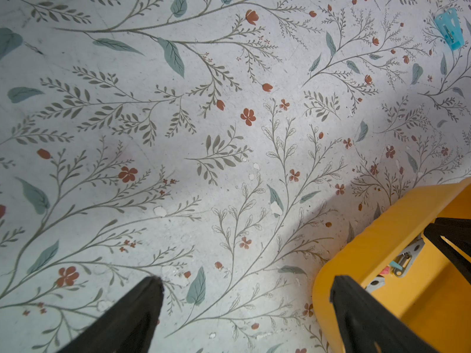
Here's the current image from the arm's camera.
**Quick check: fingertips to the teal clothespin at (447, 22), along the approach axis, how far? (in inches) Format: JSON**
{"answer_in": 11.6}

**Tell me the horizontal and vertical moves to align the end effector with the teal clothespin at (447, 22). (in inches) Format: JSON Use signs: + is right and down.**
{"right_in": 11.2, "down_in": -5.7}

